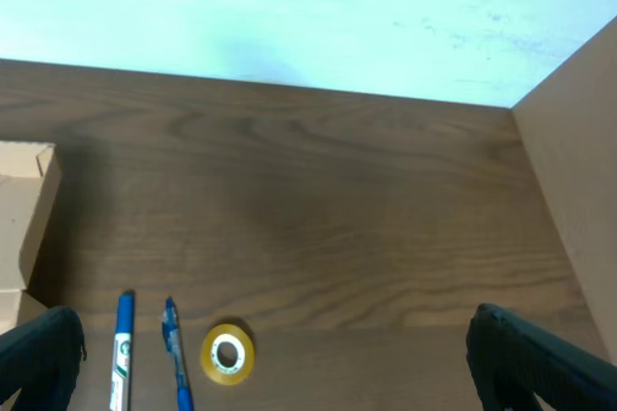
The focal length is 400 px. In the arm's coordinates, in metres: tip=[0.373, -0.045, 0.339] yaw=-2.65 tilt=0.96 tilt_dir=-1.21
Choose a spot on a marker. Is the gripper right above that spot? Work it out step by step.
Marker: at (121, 354)
Going straight down, the gripper lands at: (208, 398)
Gap right in the picture ≈ -0.087 m
Gap up in the picture ≈ 0.036 m
Picture right, in the arm's axes = (cos(yaw), sin(yaw)) = (cos(-2.65), sin(-2.65)) = (-0.882, -0.472)
Picture up, in the arm's axes = (-sin(yaw), cos(yaw)) = (0.472, -0.882)
Move = gap right × picture right + gap up × picture up = -0.087 × (-0.882, -0.472) + 0.036 × (0.472, -0.882) = (0.094, 0.009) m
Target = tip + move = (0.373, -0.045) + (0.094, 0.009) = (0.467, -0.036) m
Length of the move = √(0.094² + 0.009²) = 0.094 m
Lined up (within 0.02 m)? 0.094 ≥ 0.02, so no
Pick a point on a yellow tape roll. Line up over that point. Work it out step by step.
Yellow tape roll: at (228, 373)
Going straight down, the gripper lands at: (208, 398)
Gap right in the picture ≈ 0.017 m
Gap up in the picture ≈ 0.021 m
Picture right, in the arm's axes = (cos(yaw), sin(yaw)) = (cos(-2.65), sin(-2.65)) = (-0.882, -0.472)
Picture up, in the arm's axes = (-sin(yaw), cos(yaw)) = (0.472, -0.882)
Move = gap right × picture right + gap up × picture up = 0.017 × (-0.882, -0.472) + 0.021 × (0.472, -0.882) = (-0.005, -0.027) m
Target = tip + move = (0.373, -0.045) + (-0.005, -0.027) = (0.368, -0.072) m
Length of the move = √((-0.005)² + (-0.027)²) = 0.027 m
Lined up before the move (within 0.02 m)? 0.027 ≥ 0.02, so no
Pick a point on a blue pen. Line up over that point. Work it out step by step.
Blue pen: at (170, 328)
Going straight down, the gripper lands at: (208, 398)
Gap right in the picture ≈ -0.044 m
Gap up in the picture ≈ 0.063 m
Picture right, in the arm's axes = (cos(yaw), sin(yaw)) = (cos(-2.65), sin(-2.65)) = (-0.882, -0.472)
Picture up, in the arm's axes = (-sin(yaw), cos(yaw)) = (0.472, -0.882)
Move = gap right × picture right + gap up × picture up = -0.044 × (-0.882, -0.472) + 0.063 × (0.472, -0.882) = (0.069, -0.035) m
Target = tip + move = (0.373, -0.045) + (0.069, -0.035) = (0.442, -0.080) m
Length of the move = √(0.069² + (-0.035)²) = 0.077 m
Lined up before the move (within 0.02 m)? 0.077 ≥ 0.02, so no
